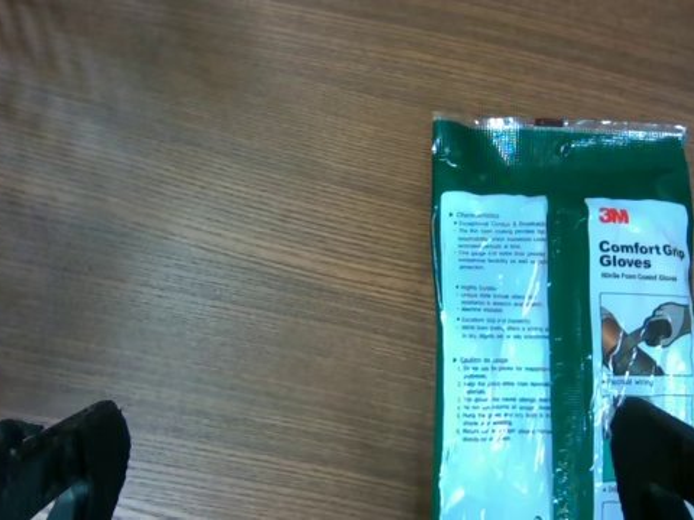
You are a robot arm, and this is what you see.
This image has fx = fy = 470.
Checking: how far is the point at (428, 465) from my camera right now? 22.3 cm
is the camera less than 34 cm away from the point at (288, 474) Yes
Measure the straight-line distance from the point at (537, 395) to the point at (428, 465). 6.2 cm
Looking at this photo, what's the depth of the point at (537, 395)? 21.1 cm
